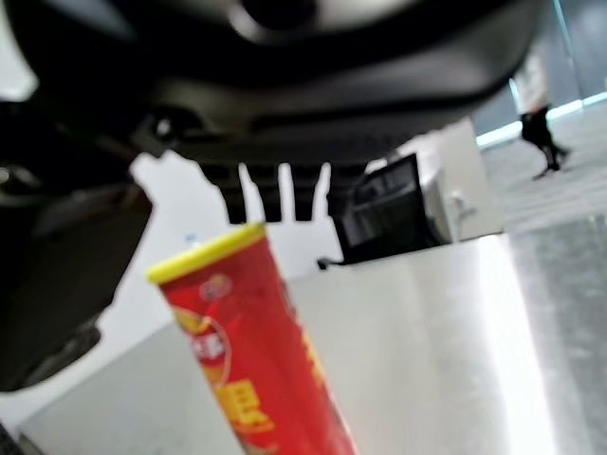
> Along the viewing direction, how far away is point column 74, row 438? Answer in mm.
Point column 74, row 438 sits about 460 mm away.
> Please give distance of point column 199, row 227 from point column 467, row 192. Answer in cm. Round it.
approx 159 cm
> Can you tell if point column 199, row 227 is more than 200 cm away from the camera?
No.
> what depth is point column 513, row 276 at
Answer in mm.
334 mm.
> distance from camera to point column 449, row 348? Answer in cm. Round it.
Its depth is about 27 cm.
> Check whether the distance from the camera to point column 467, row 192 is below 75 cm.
No.
